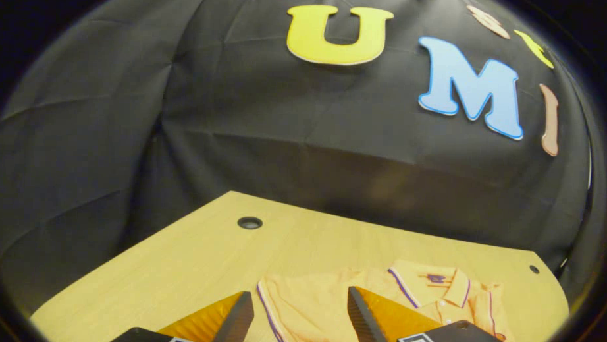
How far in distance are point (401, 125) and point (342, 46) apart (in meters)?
0.274

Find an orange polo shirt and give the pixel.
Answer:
[331,312]

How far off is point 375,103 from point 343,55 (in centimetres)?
16.6

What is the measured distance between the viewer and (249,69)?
0.499 metres

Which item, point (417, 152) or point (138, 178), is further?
point (138, 178)

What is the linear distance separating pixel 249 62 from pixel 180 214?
1.937 ft

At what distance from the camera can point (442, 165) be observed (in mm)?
433

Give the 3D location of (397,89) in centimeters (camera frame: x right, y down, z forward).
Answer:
(22.7, -23.4, 44.4)

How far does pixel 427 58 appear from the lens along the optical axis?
1.323 feet

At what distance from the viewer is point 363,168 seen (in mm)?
489

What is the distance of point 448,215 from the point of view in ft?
1.452

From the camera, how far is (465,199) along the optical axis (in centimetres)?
42.1

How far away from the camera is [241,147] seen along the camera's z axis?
549mm

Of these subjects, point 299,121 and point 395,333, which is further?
point 299,121

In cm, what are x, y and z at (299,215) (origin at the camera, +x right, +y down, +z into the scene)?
(-0.9, 10.4, 43.0)

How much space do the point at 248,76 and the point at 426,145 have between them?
48.9 centimetres

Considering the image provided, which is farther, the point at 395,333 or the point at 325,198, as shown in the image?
the point at 325,198

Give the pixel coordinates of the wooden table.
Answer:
[186, 265]

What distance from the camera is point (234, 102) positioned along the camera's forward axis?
1.721ft
